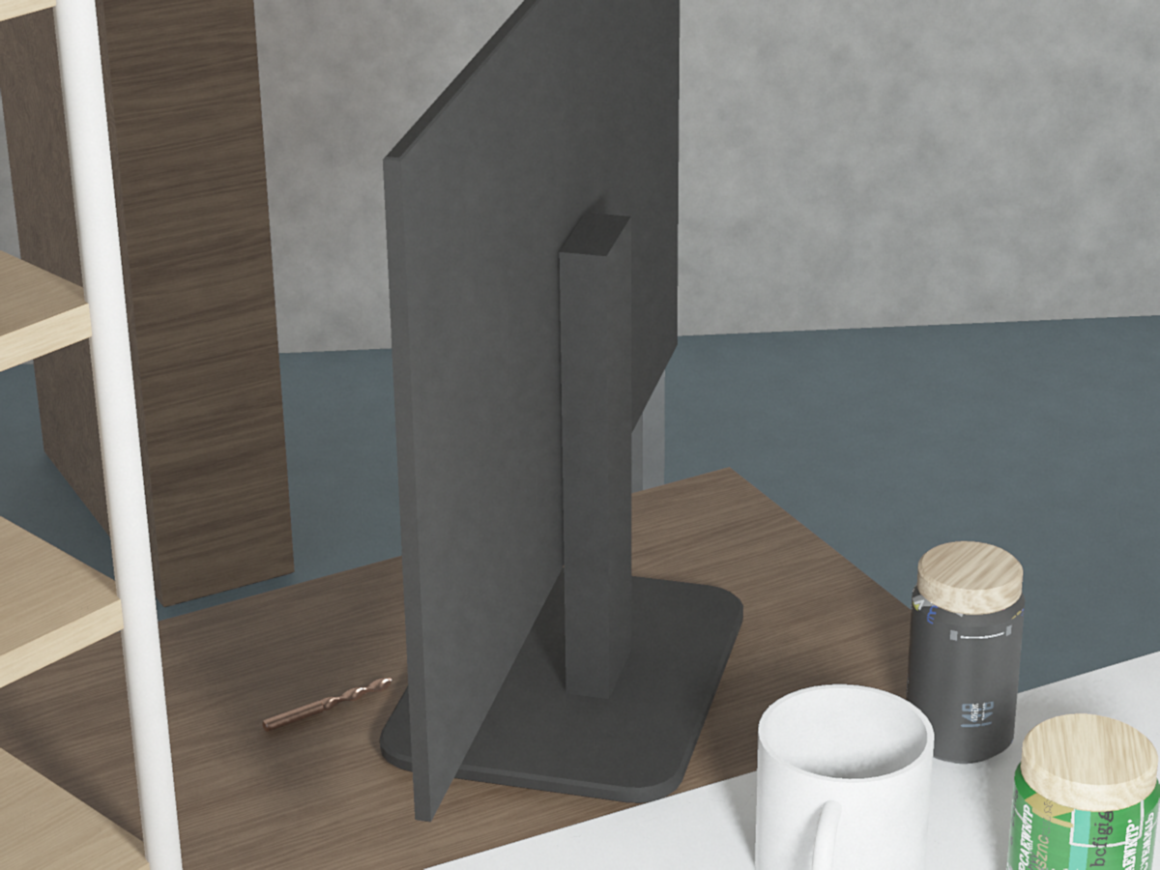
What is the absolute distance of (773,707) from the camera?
129.7 centimetres

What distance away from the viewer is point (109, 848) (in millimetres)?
1309

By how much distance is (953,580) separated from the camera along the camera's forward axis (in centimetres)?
134.9

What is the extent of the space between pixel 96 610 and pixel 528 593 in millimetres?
235

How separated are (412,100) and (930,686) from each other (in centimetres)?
238.4

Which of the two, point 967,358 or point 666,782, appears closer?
point 666,782

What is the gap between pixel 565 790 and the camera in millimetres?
1368

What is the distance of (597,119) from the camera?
1.376 meters

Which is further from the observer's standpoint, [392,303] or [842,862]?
[842,862]

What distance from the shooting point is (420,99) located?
11.932 feet

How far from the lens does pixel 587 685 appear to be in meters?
1.435

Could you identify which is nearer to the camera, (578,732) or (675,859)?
(675,859)

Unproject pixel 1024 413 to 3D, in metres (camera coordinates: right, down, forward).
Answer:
(0.625, -0.031, 3.600)

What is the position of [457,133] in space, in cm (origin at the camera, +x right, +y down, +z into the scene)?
(-5.4, -13.2, 112.1)

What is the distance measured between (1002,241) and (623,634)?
2464 millimetres

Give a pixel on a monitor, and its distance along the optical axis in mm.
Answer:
[541, 415], 1324 mm

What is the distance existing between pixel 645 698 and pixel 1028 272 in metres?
2.515

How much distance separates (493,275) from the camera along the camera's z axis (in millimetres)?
1203
